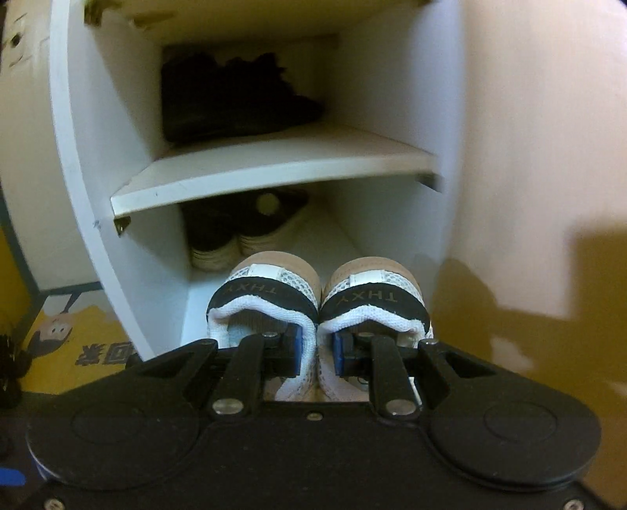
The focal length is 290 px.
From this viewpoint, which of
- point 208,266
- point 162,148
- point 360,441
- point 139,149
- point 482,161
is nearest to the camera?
point 360,441

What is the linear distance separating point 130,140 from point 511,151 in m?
0.298

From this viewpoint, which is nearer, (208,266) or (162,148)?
(162,148)

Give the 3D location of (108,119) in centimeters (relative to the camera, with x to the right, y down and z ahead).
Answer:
(-16.2, -10.6, 16.4)

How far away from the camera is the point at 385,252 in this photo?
35.8cm

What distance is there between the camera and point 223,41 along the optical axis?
316mm

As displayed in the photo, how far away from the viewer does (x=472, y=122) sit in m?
0.167

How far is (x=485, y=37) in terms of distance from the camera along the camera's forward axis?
0.125m

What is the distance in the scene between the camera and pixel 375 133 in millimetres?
320

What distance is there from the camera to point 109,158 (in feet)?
0.564

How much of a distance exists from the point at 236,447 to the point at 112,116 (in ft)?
0.800

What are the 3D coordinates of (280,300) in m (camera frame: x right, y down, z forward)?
(-0.014, 0.016, 0.109)

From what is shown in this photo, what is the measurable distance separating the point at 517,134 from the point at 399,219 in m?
0.180

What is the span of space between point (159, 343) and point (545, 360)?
0.314m

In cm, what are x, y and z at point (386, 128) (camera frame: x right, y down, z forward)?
(7.5, -14.0, 29.2)

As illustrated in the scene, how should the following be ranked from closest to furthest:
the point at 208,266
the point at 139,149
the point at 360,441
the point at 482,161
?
the point at 360,441 < the point at 482,161 < the point at 139,149 < the point at 208,266

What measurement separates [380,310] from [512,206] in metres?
0.121

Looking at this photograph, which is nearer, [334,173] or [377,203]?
[334,173]

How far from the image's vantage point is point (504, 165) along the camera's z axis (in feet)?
0.492

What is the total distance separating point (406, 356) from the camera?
0.087 m

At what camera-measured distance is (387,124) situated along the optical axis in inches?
11.35

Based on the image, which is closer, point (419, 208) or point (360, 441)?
point (360, 441)

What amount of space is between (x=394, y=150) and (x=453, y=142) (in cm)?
5.4
